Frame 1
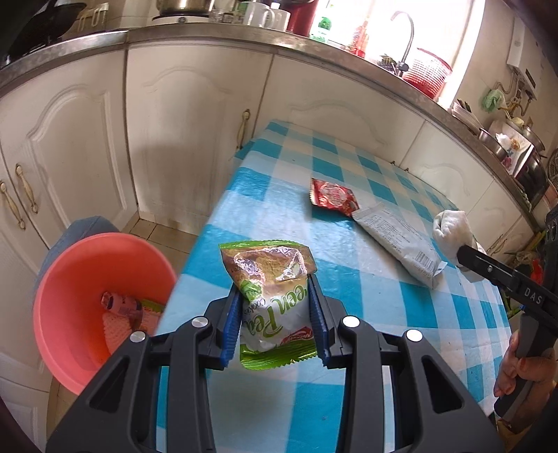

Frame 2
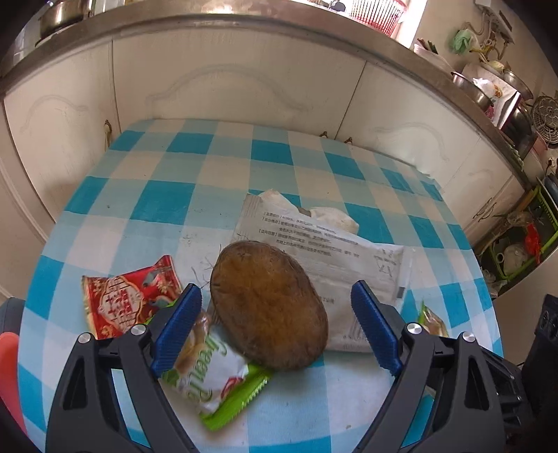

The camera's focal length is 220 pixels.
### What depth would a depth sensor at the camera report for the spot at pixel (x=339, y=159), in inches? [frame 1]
15.3 inches

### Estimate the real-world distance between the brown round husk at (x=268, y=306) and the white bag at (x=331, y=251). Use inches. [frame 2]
2.3 inches

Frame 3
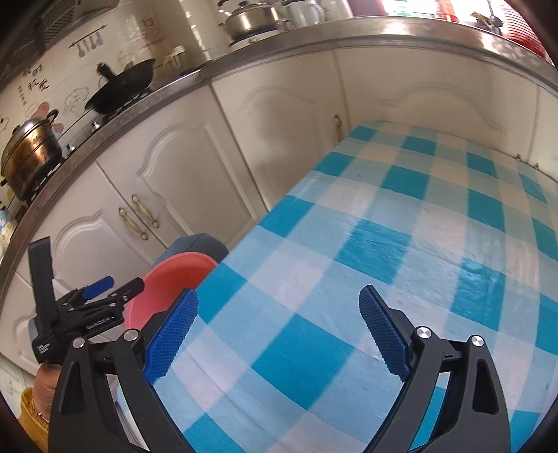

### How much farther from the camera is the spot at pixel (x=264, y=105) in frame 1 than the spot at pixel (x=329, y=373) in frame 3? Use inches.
12.9 inches

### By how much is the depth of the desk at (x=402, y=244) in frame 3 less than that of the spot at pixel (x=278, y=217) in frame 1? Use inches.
2.0 inches

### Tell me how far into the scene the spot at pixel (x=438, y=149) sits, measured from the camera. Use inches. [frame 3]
9.9 inches

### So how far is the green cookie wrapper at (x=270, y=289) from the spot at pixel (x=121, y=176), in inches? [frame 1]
29.1 inches

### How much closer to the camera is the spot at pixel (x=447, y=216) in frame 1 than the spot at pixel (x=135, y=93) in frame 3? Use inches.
14.3 inches

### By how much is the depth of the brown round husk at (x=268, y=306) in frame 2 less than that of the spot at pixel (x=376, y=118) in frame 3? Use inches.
9.6 inches

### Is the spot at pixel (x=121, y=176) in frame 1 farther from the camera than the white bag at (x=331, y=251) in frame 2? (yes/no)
yes

